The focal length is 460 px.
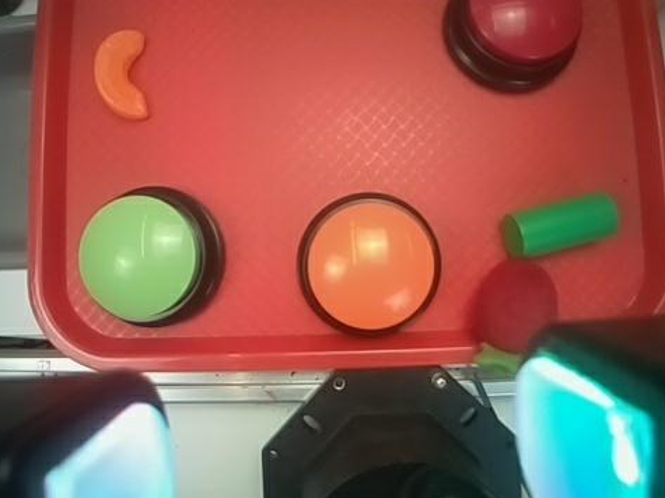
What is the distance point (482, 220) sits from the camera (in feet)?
1.006

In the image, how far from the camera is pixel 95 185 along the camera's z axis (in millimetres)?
321

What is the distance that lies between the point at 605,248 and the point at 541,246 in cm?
5.9

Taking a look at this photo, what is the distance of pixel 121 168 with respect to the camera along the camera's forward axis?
32.2 cm

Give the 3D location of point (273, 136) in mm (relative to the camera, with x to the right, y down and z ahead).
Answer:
(-41, -78, 319)

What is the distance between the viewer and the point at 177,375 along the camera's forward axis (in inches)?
12.64

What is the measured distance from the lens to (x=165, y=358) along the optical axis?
0.297 meters

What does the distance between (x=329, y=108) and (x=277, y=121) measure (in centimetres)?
3.7

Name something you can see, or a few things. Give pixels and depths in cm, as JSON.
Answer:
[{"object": "orange button", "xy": [370, 265], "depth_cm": 27.5}, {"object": "cylinder", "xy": [562, 224], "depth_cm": 27.6}, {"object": "red fruit", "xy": [515, 302], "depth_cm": 26.4}]

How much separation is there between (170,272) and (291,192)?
0.096 m

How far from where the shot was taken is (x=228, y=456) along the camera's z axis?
31.8 cm

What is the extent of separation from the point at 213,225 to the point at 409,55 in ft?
0.589

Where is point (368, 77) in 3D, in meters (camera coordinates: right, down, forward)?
(0.025, -0.120, 0.318)

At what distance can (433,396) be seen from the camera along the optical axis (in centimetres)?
28.8

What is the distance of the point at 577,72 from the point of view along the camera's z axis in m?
0.309
